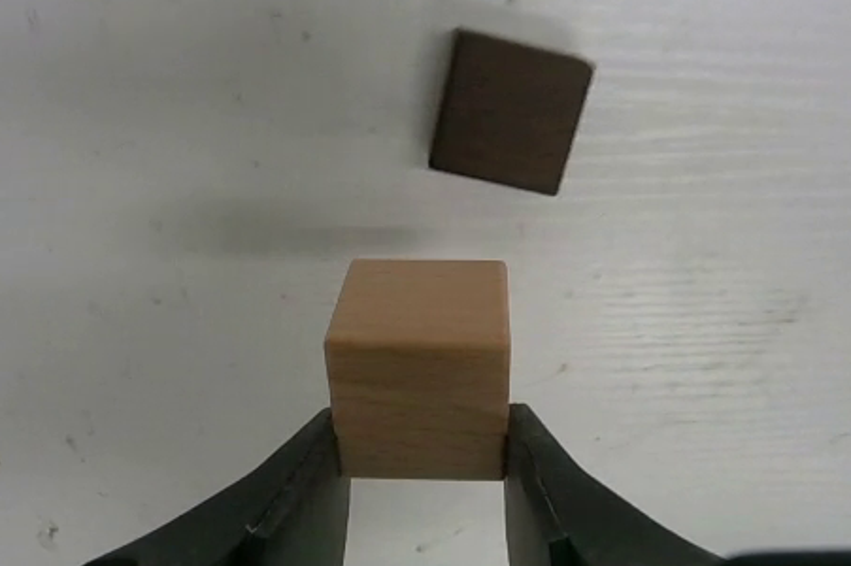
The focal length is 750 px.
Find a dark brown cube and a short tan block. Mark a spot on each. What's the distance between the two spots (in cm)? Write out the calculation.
Dark brown cube: at (508, 114), depth: about 15.8 cm
Short tan block: at (417, 340), depth: about 12.6 cm
Difference across the image: about 5.0 cm
Depth difference = 15.8 - 12.6 = 3.2 cm
Straight-line distance = sqrt(difference across the image^2 + depth difference^2) = sqrt(5.0^2 + 3.2^2) = 5.9 cm
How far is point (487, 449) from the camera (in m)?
0.136
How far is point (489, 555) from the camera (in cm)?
22.8
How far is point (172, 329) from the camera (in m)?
0.191
